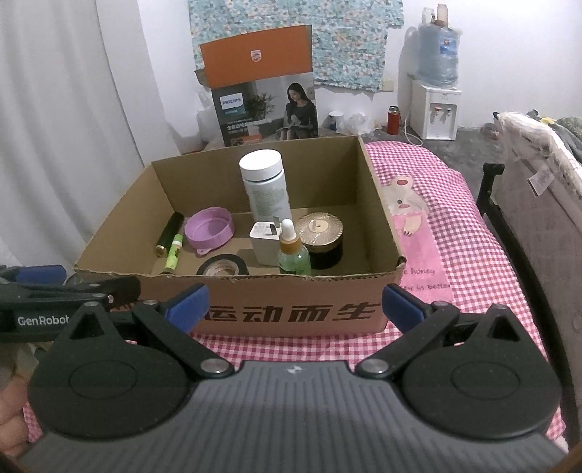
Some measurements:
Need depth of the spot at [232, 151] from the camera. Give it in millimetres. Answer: 366 mm.
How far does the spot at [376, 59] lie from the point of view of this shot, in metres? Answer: 1.414 m.
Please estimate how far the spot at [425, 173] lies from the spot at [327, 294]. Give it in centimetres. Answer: 35.5 cm.
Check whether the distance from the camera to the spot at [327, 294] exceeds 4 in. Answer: Yes.
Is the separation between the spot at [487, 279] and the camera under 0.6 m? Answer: Yes.
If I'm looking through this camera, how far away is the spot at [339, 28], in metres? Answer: 1.303 m.
